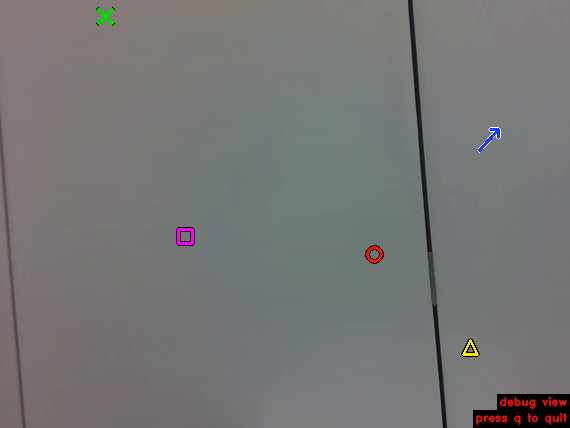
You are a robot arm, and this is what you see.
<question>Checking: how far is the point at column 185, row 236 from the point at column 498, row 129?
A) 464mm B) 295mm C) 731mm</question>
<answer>B) 295mm</answer>
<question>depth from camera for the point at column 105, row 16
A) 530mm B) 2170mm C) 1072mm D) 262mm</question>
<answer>A) 530mm</answer>
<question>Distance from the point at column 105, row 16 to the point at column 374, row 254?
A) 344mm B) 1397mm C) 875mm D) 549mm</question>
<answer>A) 344mm</answer>
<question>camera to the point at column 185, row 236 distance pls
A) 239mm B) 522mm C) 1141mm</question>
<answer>B) 522mm</answer>
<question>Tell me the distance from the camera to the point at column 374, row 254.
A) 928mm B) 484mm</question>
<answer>B) 484mm</answer>
